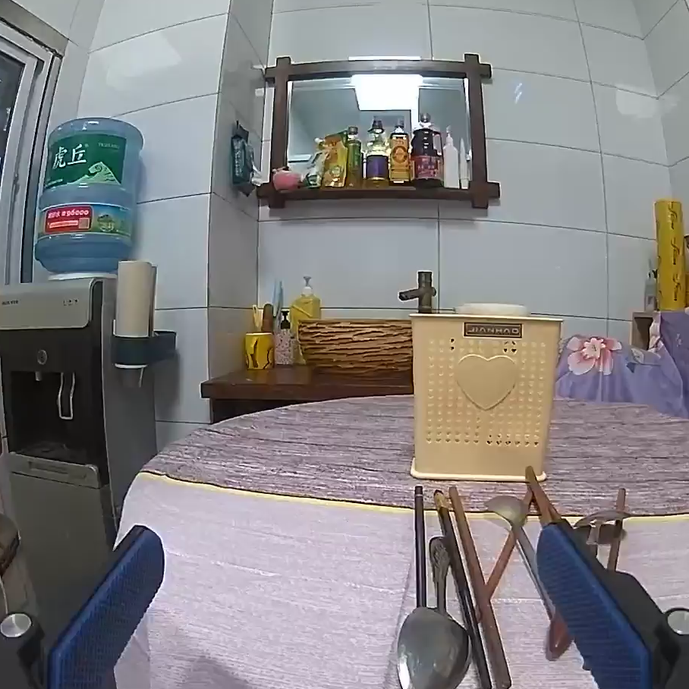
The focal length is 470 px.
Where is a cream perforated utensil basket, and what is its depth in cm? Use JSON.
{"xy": [482, 373], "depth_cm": 40.6}
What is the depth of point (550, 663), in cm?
17.5
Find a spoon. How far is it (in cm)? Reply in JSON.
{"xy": [431, 647], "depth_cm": 17.7}
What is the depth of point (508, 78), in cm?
128.9
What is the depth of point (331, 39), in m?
1.332
